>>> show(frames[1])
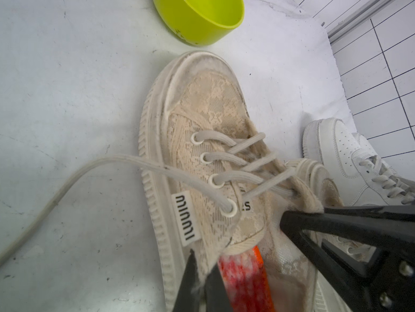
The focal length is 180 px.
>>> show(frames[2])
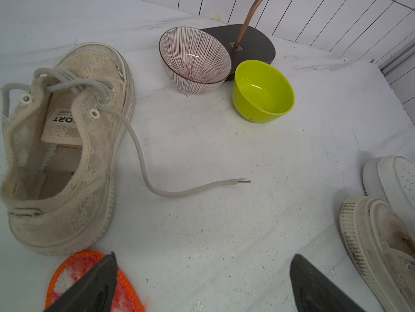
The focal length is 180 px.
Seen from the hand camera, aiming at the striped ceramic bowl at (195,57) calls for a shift up.
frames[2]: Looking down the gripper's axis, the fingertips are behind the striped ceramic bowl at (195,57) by 30 cm.
